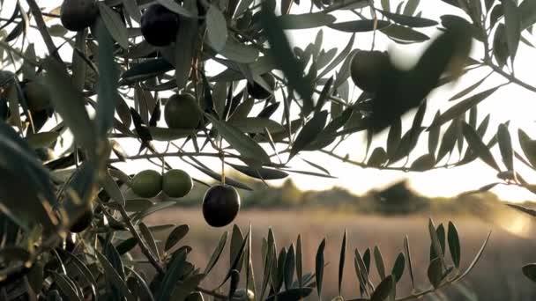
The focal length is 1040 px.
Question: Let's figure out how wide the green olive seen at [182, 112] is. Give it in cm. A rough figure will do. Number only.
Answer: 2

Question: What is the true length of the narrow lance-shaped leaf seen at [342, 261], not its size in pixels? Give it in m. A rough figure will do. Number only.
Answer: 0.04

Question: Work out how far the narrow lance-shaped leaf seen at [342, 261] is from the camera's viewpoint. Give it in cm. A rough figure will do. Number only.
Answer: 67

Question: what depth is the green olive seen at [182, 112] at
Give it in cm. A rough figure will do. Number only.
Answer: 59

